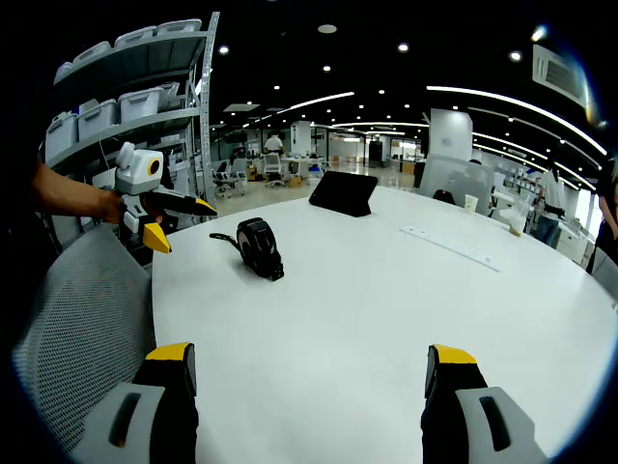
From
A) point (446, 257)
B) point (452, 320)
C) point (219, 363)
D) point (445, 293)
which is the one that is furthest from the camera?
point (446, 257)

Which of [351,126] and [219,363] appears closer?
[219,363]

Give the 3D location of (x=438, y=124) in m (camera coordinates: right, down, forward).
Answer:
(3.286, -3.134, 3.828)

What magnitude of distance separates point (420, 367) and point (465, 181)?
115.6cm

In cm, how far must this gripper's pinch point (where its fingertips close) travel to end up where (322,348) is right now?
9.5

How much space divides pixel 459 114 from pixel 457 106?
0.832 ft

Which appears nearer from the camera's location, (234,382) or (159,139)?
(234,382)

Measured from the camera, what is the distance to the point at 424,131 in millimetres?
4462

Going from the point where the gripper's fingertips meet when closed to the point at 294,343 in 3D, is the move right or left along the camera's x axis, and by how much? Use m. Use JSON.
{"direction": "left", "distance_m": 0.024}

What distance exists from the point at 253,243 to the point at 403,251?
29.9 centimetres

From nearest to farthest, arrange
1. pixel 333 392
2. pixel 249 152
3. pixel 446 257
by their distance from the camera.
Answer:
pixel 333 392
pixel 446 257
pixel 249 152

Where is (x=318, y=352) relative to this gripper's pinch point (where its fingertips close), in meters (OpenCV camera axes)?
(0.003, 0.054, 0.075)

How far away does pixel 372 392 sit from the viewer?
0.15m

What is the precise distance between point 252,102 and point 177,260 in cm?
528.8

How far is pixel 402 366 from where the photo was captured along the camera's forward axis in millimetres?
175

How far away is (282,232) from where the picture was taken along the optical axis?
0.49 metres

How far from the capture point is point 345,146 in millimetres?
5063

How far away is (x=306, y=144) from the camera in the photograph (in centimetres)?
507.9

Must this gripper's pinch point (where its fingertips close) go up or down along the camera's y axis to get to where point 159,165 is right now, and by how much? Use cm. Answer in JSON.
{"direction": "up", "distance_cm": 18.9}

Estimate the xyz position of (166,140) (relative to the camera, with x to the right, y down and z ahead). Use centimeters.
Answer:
(-145.5, -105.6, 147.2)

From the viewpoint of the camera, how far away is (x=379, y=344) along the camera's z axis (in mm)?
206

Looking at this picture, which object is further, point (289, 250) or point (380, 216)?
point (380, 216)

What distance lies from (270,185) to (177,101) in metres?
3.08

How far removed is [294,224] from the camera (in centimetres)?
54.1

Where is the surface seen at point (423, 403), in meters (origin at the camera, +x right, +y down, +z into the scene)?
(0.108, 0.152, 0.131)

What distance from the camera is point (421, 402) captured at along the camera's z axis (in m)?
0.13

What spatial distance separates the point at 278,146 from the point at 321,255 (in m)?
4.95
